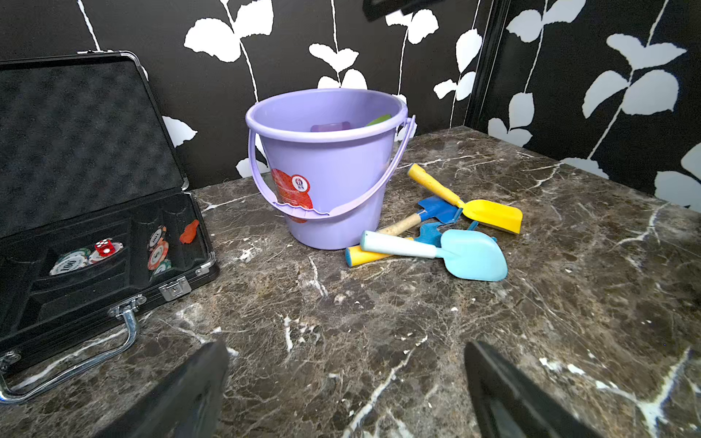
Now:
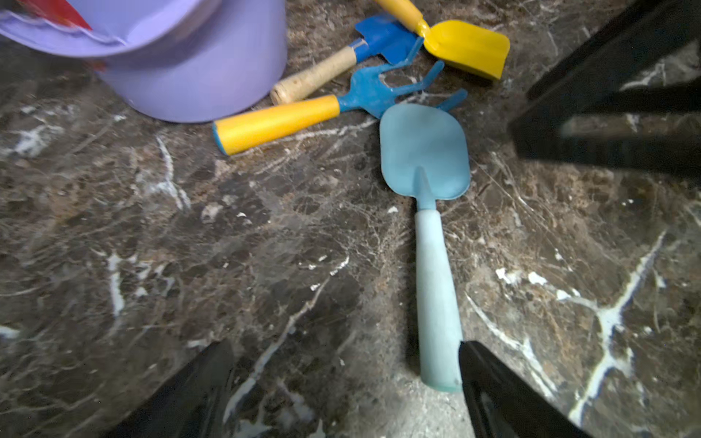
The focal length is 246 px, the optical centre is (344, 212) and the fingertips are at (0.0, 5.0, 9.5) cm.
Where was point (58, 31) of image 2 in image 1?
[302, 209]
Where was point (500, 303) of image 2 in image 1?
[546, 383]
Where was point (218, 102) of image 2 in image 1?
[346, 240]
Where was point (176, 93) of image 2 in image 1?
[329, 235]
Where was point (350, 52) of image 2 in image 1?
[417, 216]
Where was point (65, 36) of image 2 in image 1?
[304, 211]
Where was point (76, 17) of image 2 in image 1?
[309, 204]
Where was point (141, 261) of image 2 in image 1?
[301, 322]
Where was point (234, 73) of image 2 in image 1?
[359, 226]
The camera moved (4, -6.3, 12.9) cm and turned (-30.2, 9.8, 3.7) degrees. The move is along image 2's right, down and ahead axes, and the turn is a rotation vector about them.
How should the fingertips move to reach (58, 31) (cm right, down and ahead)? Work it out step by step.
Same point in image 1: (302, 209)
Lens distortion: small
Without the rotation = (302, 209) rotated by (30.2, -9.8, -3.7) degrees = (240, 66)
Disparity in x = 240 − 58 = 182 px
Pixels from centre = 240 − 344 = -104 px
Depth = (focal length × move right − pixels from centre × move ahead) / disparity = (246 × 4 − (-104) × 12.9) / 182 = (984 − (-1341.6)) / 182 = 2325.6 / 182 = 12.8 cm
Right of the camera ≈ -15.0 cm
Down from the camera ≈ -8.9 cm
Offset = (right, down, depth) − fingertips = (-15.0, -8.9, 12.8) − (0.0, 5.0, 9.5) = (-15.0, -13.9, 3.3) cm
Would closing now pinch that exact spot? no
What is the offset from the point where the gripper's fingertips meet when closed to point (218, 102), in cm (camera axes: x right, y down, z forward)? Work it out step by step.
Same point in image 1: (346, 240)
Lens distortion: small
Without the rotation = (346, 240) rotated by (30.2, -9.8, -3.7) degrees = (298, 104)
Disparity in x = 298 − 218 = 80 px
Pixels from centre = 298 − 344 = -46 px
Depth = (focal length × move right − pixels from centre × move ahead) / disparity = (246 × 4 − (-46) × 12.9) / 80 = (984 − (-593.4)) / 80 = 1577.4 / 80 = 19.7 cm
Right of the camera ≈ -10.1 cm
Down from the camera ≈ -8.3 cm
Offset = (right, down, depth) − fingertips = (-10.1, -8.3, 19.7) − (0.0, 5.0, 9.5) = (-10.1, -13.3, 10.2) cm
Would closing now pinch that exact spot? no
